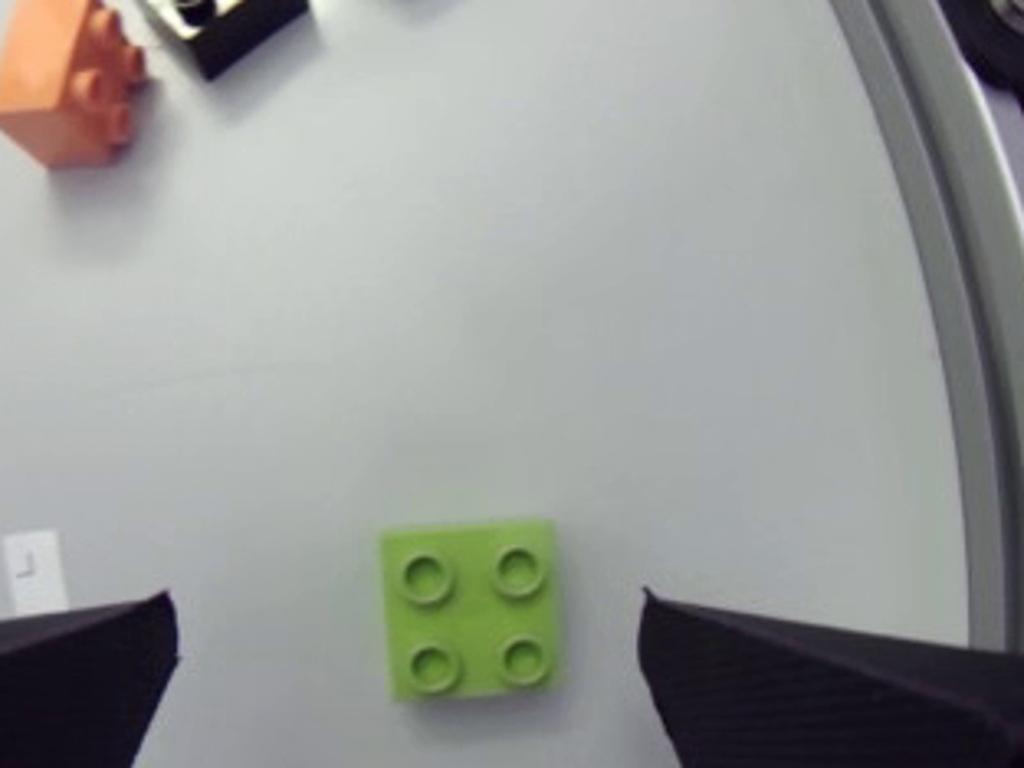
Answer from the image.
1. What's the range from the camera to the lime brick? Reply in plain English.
The camera sees the lime brick at a depth of 12.8 cm.
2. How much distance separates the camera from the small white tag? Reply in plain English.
Looking through the camera, the small white tag is about 15.0 cm away.
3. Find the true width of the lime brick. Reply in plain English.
The estimated width of the lime brick is 3.1 cm.
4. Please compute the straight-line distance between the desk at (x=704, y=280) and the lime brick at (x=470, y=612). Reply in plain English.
The distance separating the desk and the lime brick is roughly 8.6 cm.
